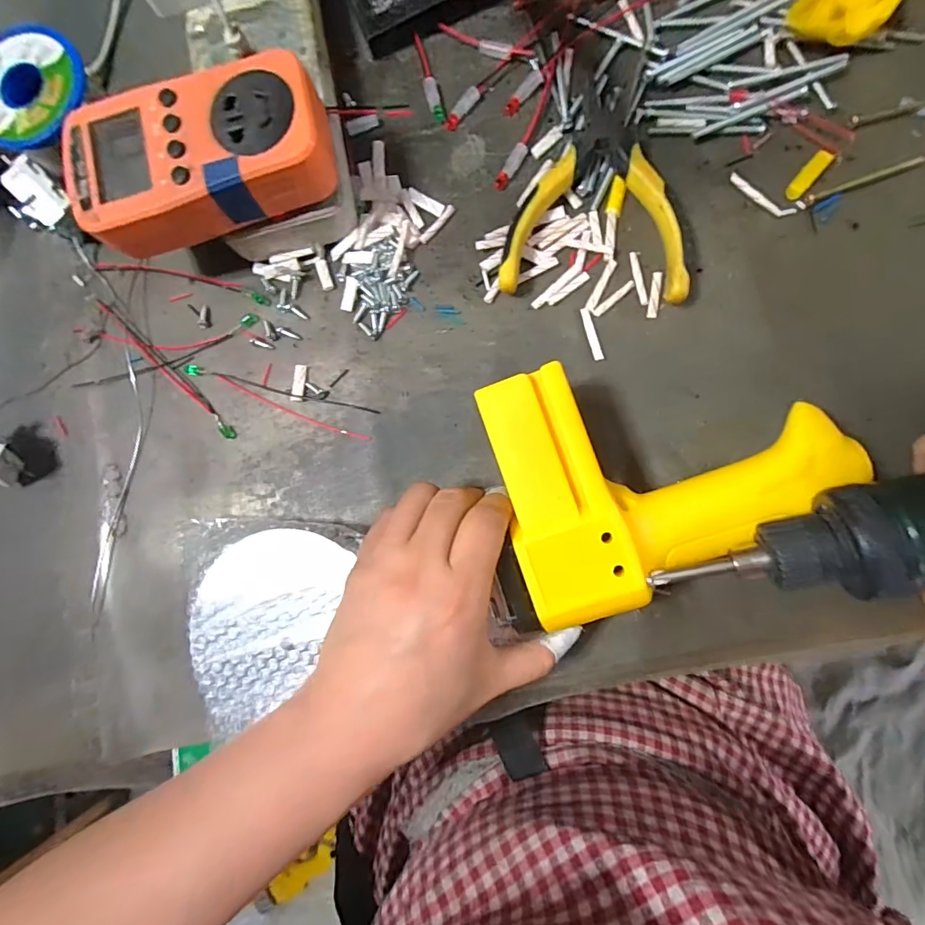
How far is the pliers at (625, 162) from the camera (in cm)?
25.4
